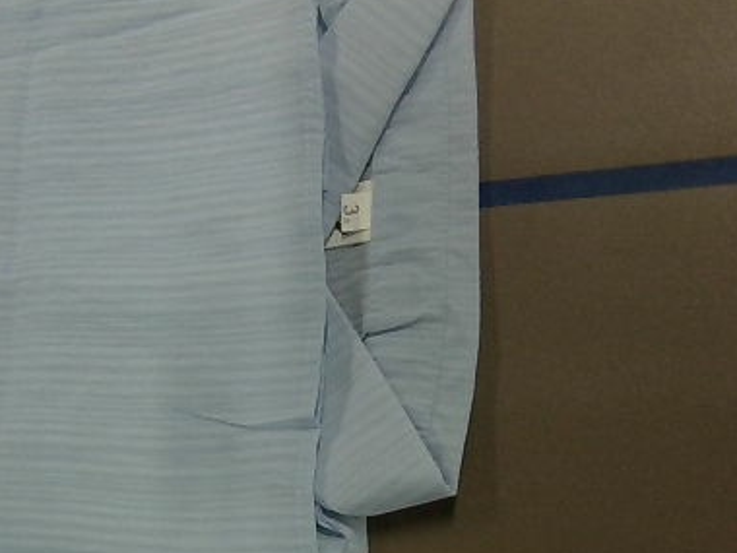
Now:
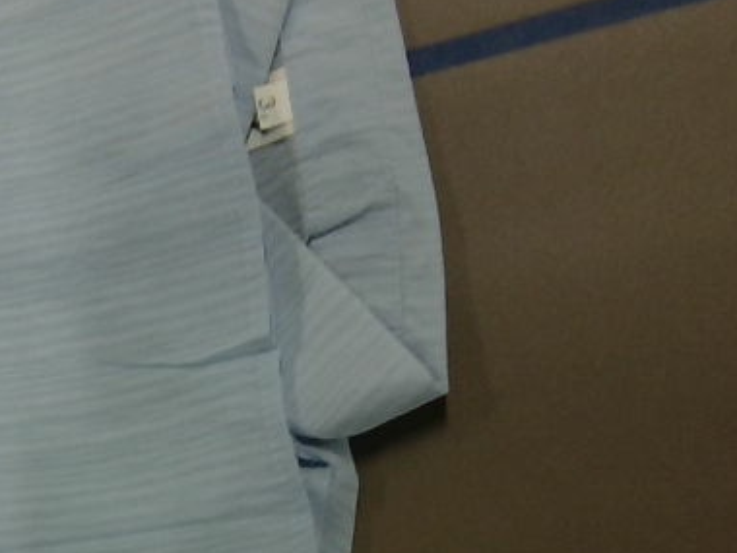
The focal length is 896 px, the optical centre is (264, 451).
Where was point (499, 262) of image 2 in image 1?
[524, 387]
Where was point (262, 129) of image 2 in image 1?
[343, 231]
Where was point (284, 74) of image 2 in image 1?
[370, 186]
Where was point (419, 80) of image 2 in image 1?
[486, 212]
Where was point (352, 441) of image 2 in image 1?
[368, 519]
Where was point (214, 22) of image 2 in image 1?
[318, 130]
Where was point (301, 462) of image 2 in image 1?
[320, 530]
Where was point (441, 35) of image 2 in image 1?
[513, 174]
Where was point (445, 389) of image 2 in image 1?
[453, 491]
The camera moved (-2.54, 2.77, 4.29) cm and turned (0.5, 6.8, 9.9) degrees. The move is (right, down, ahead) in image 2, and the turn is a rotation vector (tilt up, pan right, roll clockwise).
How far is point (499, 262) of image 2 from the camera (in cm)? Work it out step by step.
In image 1: (524, 387)
Lens distortion: small
With the camera's turn undone = (524, 387) rotated by (-0.5, -6.8, -9.9) degrees = (399, 363)
Shift in y = 363 - 262 = 101 px
Pixels from centre = 363 - 451 = -88 px
Depth = (focal length × move down - pixels from centre × move ahead) / shift = (896 × 2.77 - (-88) × 4.29) / 101 = (2481.92 - (-377.52)) / 101 = 2859.44 / 101 = 28.3 cm
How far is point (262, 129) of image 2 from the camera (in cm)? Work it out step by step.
In image 1: (343, 231)
Lens distortion: small
With the camera's turn undone = (343, 231) rotated by (-0.5, -6.8, -9.9) degrees = (199, 238)
Shift in y = 238 - 129 = 109 px
Pixels from centre = 238 - 451 = -213 px
Depth = (focal length × move down - pixels from centre × move ahead) / shift = (896 × 2.77 - (-213) × 4.29) / 109 = (2481.92 - (-913.77)) / 109 = 3395.69 / 109 = 31.2 cm
